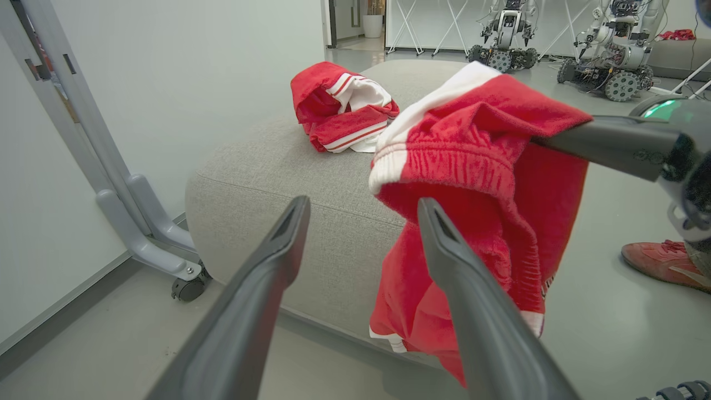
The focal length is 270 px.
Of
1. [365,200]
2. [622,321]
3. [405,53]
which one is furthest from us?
[405,53]

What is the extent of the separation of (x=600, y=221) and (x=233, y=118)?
1.142 meters

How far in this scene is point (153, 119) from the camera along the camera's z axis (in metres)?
0.617

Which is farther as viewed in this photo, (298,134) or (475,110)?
(298,134)

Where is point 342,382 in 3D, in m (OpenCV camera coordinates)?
(-0.023, 0.330, 0.464)

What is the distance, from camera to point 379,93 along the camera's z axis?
1.295 ft

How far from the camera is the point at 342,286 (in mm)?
360

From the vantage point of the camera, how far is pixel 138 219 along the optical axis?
61.9 cm

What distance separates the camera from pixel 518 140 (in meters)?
0.119

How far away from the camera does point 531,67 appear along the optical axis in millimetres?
2472

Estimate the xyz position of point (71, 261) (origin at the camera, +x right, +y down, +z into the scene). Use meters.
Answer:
(-0.572, 0.141, 0.517)

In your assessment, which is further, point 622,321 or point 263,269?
point 622,321

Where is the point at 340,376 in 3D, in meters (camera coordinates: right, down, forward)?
(-0.027, 0.325, 0.472)

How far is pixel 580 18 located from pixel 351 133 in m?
3.298

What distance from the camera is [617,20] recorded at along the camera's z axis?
1.538 m

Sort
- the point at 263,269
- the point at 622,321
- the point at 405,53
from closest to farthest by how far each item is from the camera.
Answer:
the point at 263,269
the point at 622,321
the point at 405,53

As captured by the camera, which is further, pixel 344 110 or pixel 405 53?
pixel 405 53

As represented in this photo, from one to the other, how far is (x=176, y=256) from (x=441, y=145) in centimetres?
68.3

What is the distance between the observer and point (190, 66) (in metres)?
0.674

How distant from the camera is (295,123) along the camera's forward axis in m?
0.506

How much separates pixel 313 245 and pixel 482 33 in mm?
3024

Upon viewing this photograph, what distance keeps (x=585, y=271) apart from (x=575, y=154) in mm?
710

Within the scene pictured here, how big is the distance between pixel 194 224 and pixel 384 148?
438mm
